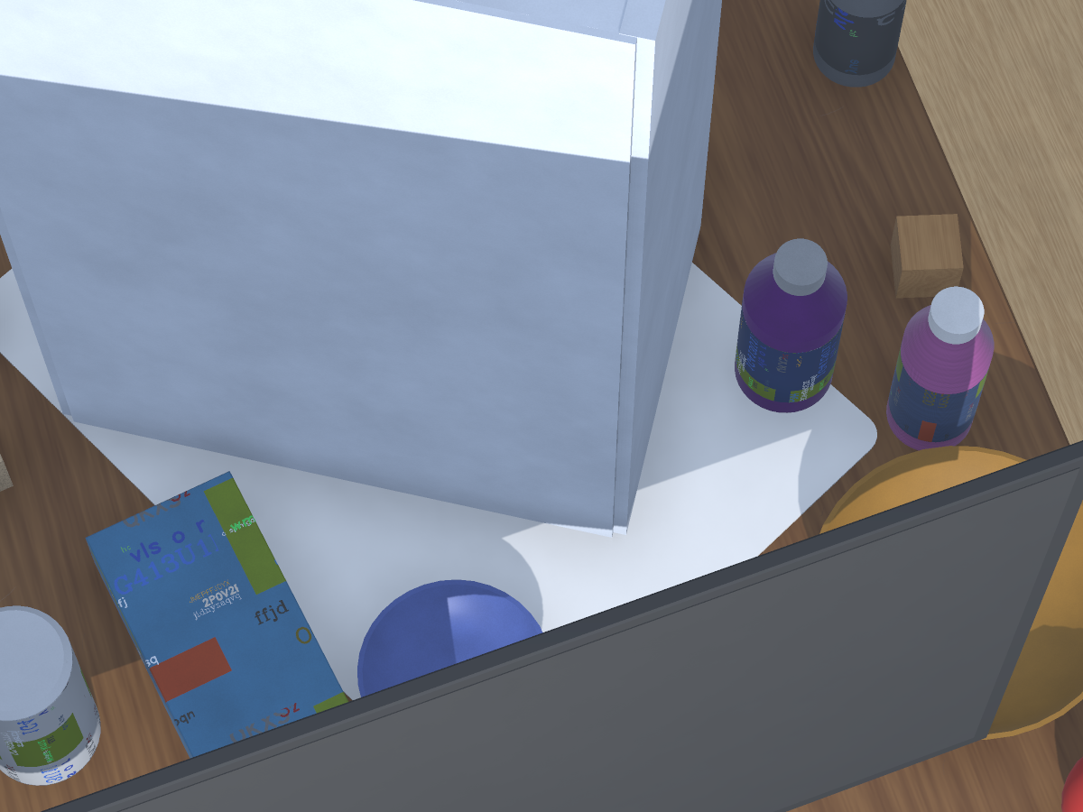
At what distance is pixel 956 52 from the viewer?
2.815 meters

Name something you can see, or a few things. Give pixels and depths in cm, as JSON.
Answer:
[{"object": "bottle", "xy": [790, 327], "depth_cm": 173.8}, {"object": "box", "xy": [214, 617], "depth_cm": 173.3}]

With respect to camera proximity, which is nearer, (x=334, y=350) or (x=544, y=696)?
(x=544, y=696)

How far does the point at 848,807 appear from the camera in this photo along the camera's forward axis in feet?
5.670

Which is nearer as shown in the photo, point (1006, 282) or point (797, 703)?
point (797, 703)

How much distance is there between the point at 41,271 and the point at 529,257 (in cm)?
30.4

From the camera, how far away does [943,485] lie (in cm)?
179.0

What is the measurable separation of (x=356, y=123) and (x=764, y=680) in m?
0.321

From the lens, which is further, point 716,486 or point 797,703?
point 716,486

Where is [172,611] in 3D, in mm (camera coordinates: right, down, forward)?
(-211, 118, 1734)

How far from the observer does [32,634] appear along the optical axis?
5.392 ft

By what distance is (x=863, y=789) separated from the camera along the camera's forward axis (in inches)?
68.20

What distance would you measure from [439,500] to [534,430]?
5.62 inches

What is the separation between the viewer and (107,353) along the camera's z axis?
5.656 ft

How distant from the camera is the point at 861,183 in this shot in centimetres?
189.9

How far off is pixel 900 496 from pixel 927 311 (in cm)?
12.0

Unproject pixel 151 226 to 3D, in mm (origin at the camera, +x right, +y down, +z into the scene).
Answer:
(-201, -93, 1563)

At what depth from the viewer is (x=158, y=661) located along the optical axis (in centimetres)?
172.1
